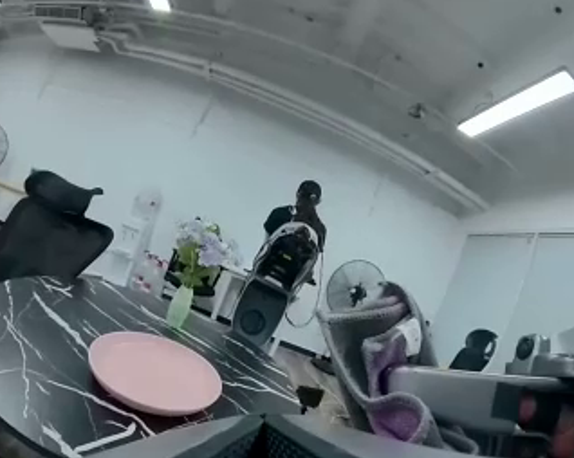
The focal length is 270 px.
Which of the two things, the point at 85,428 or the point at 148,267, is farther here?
the point at 148,267

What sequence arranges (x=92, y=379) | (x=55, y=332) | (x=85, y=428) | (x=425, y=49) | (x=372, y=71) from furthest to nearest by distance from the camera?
(x=372, y=71) → (x=425, y=49) → (x=55, y=332) → (x=92, y=379) → (x=85, y=428)

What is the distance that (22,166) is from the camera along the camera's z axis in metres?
2.921

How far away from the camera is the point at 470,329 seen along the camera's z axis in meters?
2.612

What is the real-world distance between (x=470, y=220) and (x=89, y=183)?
5.038 m

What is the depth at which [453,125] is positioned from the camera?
279.5cm

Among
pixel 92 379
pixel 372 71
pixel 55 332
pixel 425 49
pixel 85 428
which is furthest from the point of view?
pixel 372 71

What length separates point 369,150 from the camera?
12.056ft

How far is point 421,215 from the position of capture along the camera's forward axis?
361.2 centimetres

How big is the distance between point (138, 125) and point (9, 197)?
6.532ft

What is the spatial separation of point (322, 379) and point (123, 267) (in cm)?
261.2

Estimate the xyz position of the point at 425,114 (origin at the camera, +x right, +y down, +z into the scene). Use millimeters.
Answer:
(1485, -1262, 2807)

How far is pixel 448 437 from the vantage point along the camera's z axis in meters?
0.107

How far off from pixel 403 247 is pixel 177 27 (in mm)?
4001

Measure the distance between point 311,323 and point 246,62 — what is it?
11.161 feet

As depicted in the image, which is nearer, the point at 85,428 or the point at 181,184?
the point at 85,428

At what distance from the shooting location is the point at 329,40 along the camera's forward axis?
10.310ft

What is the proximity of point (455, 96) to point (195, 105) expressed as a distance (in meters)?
3.270

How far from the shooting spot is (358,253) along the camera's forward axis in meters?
3.425

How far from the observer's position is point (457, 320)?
2858mm

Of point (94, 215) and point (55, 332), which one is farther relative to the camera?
point (94, 215)

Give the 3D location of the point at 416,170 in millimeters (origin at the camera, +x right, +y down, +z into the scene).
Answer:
(1554, -735, 3230)

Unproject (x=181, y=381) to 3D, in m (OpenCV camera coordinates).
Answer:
(-0.200, 0.289, 0.443)
